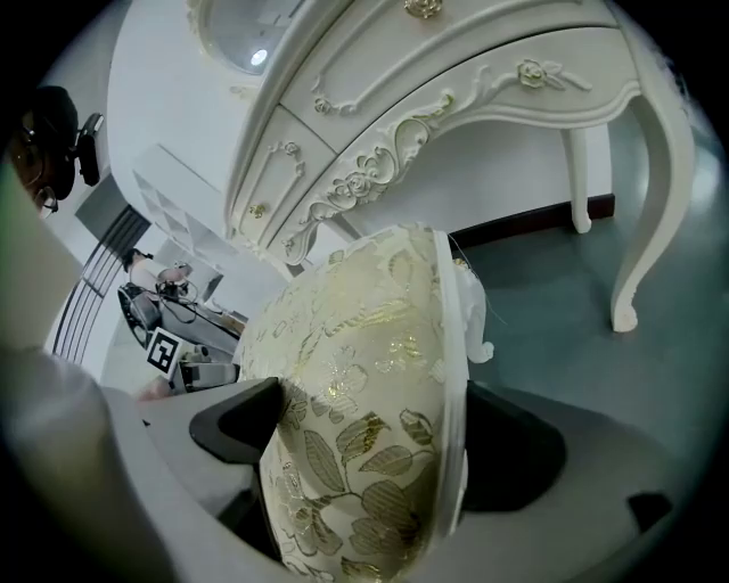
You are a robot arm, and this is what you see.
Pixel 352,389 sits 3.3 inches from the camera.
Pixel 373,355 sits 3.5 inches from the camera.
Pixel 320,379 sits 3.8 inches from the camera.
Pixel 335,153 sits 10.3 inches from the camera.
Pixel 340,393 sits 3.4 inches from the camera.
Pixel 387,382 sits 3.1 inches from the camera.
